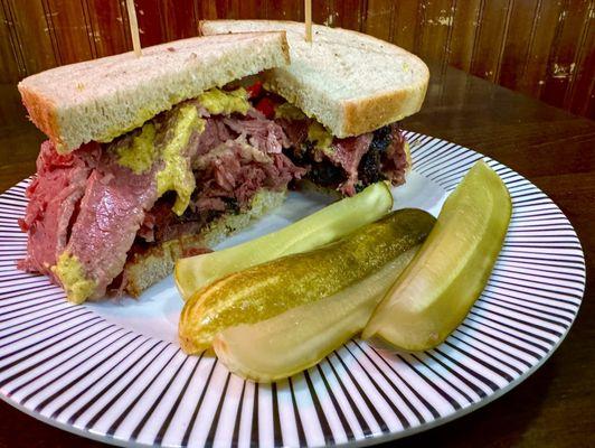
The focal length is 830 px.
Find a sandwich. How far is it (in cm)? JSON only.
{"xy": [200, 146], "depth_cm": 32.7}
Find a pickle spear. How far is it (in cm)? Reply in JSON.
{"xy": [299, 277], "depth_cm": 27.4}
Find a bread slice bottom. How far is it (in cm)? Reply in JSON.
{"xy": [204, 239], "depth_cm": 34.7}
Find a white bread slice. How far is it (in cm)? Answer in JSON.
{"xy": [141, 84], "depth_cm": 30.9}
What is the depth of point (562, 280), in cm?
29.1
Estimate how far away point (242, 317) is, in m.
0.261
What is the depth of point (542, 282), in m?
0.293
